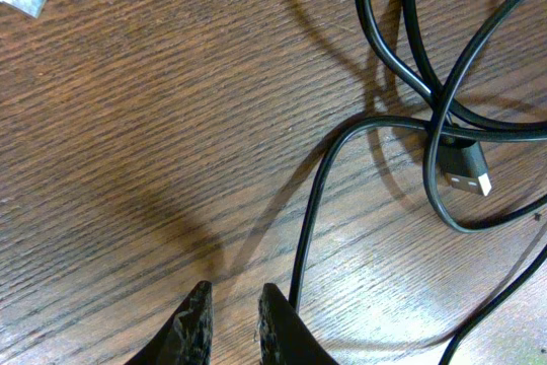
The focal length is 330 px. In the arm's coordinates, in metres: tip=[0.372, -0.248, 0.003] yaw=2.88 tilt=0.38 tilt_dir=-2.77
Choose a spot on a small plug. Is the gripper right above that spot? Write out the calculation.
Small plug: at (460, 156)
Where the gripper would land: (229, 278)
Gap right in the picture: about 0.082 m
Gap up in the picture: about 0.038 m
Picture right, in the arm's axes = (cos(yaw), sin(yaw)) = (cos(2.88), sin(2.88)) = (-0.966, 0.259)
Picture up, in the arm's axes = (-sin(yaw), cos(yaw)) = (-0.259, -0.966)
Move = gap right * picture right + gap up * picture up = 0.082 * (-0.966, 0.259) + 0.038 * (-0.259, -0.966) = (-0.089, -0.015) m
New position = tip + move = (0.372, -0.248) + (-0.089, -0.015) = (0.283, -0.263) m
Distance to move = sqrt((-0.089)^2 + (-0.015)^2) = 0.090 m
Lined up (within 0.02 m)? 0.090 >= 0.02, so no
